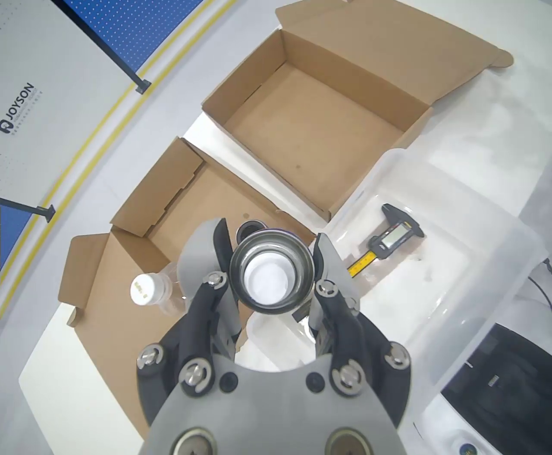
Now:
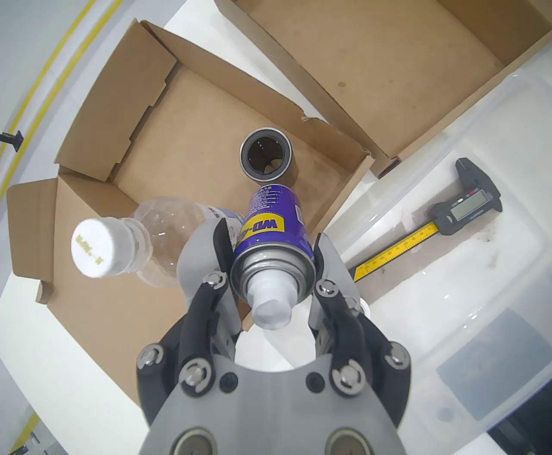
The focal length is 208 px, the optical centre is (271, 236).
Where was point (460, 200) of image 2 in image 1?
[387, 232]
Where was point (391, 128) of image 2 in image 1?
[335, 190]
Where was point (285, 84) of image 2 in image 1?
[264, 169]
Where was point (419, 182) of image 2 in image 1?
[359, 223]
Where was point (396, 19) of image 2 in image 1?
[332, 122]
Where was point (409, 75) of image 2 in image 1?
[343, 156]
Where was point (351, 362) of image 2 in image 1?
on the gripper
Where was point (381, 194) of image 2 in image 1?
[333, 234]
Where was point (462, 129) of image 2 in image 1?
[385, 185]
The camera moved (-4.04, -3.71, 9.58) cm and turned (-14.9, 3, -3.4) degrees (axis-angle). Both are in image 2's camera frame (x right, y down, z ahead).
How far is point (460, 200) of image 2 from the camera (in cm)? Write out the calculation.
Same point in image 1: (387, 232)
Lens distortion: too large to triangulate
Depth ≈ 20.8 cm
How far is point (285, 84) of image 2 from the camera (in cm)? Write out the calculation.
Same point in image 1: (264, 169)
Lens distortion: small
With the camera's turn undone = (264, 169) rotated by (14.9, -3, 3.4) degrees = (258, 101)
Parallax in x = 258 − 285 = -27 px
Pixels from centre = 258 − 271 = -13 px
Depth = (focal length × move right − pixels from centre × move ahead) ÷ parallax = (208 × (-4.04) − (-13) × 9.58) ÷ (-27) = (-840.32 − (-124.54)) ÷ (-27) = -715.78 ÷ (-27) = 26.5 cm
